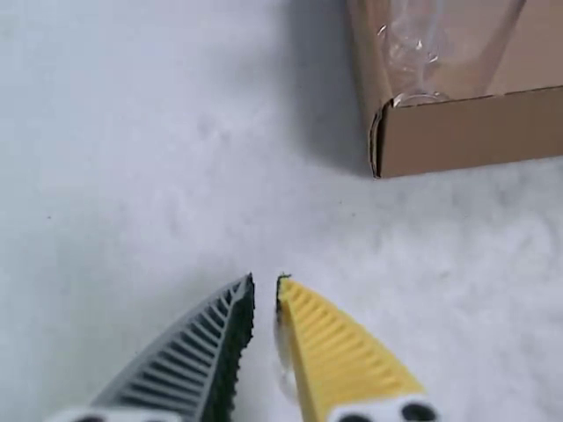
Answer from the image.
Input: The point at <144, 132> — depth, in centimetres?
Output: 21.4
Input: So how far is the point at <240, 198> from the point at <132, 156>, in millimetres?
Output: 68
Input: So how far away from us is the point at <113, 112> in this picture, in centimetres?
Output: 22.5
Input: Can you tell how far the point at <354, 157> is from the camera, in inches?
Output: 7.2
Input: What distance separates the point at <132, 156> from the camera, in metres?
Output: 0.209
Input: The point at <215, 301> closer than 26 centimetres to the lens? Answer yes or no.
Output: yes
